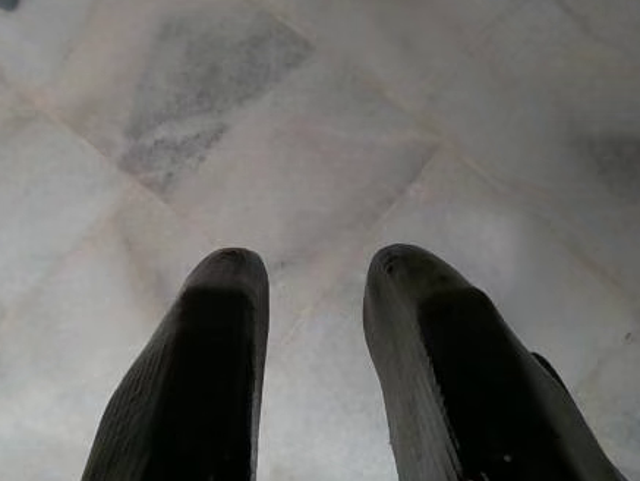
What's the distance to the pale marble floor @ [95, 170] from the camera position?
approximately 71.2 centimeters
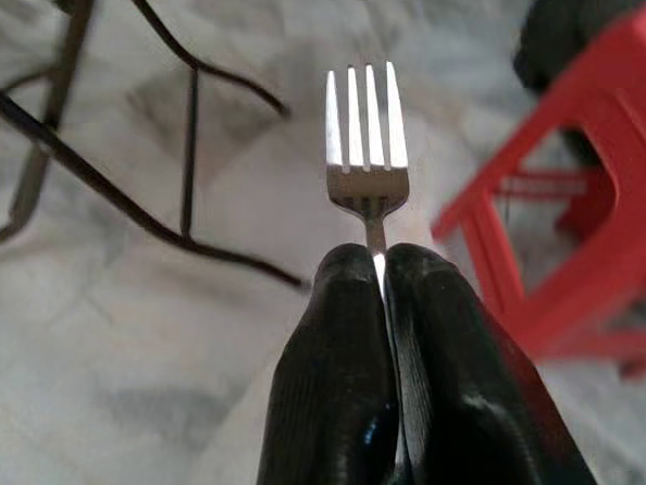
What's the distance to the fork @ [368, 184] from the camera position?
approximately 11.9 centimeters
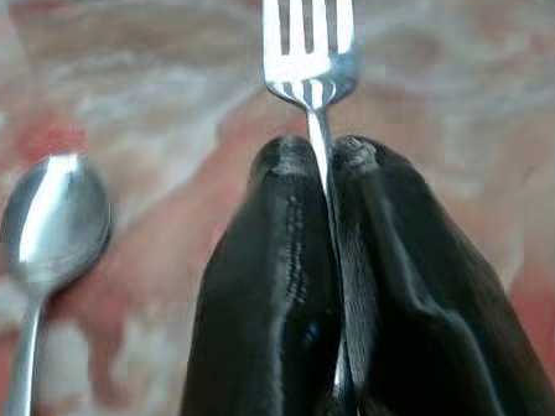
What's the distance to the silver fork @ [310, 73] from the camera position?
approximately 12.2 centimeters
